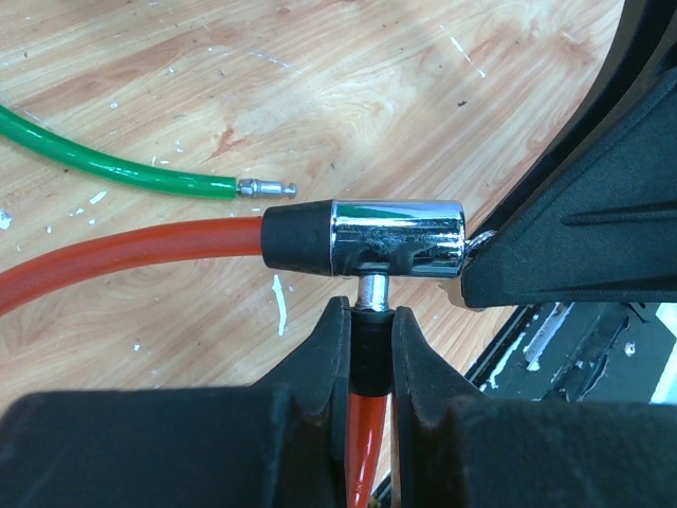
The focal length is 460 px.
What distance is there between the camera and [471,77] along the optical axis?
14.21 inches

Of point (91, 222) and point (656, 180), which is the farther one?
point (91, 222)

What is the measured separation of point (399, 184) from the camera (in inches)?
12.05

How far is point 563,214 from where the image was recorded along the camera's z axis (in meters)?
0.121

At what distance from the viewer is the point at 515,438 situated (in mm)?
31

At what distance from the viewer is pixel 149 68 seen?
0.884 feet

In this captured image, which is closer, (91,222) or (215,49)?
(91,222)

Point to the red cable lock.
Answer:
(398, 238)

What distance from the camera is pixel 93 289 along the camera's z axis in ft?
0.746

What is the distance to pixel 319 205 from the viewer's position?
0.137m

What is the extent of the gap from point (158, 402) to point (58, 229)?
0.230m

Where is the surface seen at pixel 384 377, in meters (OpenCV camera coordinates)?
(0.013, 0.034, 0.126)

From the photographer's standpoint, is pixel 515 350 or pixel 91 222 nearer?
pixel 91 222

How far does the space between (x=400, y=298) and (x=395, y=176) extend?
0.084m

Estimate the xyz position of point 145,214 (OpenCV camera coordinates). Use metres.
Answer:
(-0.100, -0.021, 0.245)

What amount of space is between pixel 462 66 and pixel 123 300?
0.299 m

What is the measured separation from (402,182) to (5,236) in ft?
0.716

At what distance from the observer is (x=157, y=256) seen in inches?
5.99
